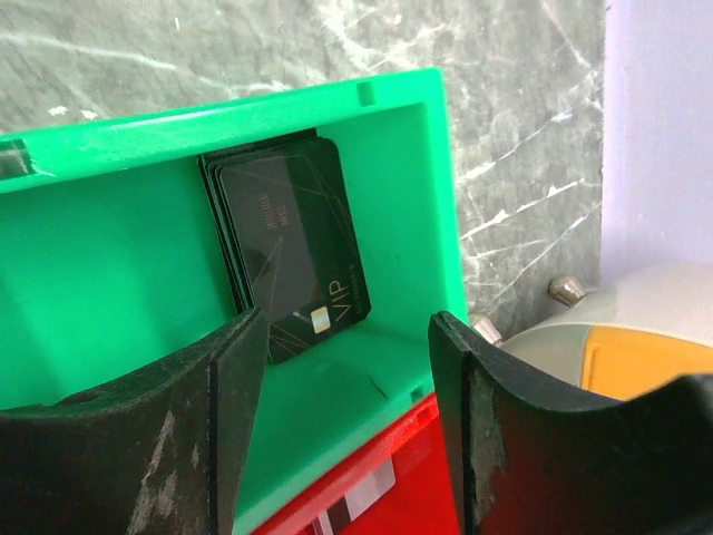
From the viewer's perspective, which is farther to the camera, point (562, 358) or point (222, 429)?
point (562, 358)

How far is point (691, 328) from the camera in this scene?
0.20 metres

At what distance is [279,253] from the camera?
18.3cm

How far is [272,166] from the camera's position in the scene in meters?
0.17

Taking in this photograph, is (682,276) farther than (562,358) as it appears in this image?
Yes

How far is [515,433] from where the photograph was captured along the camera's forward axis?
0.06 meters

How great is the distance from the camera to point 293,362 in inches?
7.78

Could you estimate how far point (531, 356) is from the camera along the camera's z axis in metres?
0.25

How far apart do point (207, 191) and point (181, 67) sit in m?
0.05

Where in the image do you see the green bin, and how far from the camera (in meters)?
(111, 280), 0.166 meters

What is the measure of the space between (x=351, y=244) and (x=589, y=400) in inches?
5.75

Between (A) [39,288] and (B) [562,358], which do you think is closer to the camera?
(A) [39,288]

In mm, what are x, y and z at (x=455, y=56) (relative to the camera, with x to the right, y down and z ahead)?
(54, -125, 263)

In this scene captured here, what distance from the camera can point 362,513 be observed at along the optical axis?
25.4 cm

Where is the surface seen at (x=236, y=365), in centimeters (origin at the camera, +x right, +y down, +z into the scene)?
(-3.3, 2.6, 11.3)

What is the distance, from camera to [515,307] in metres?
0.35

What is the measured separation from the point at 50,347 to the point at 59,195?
0.06 meters

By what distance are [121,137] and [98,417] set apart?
6.2cm
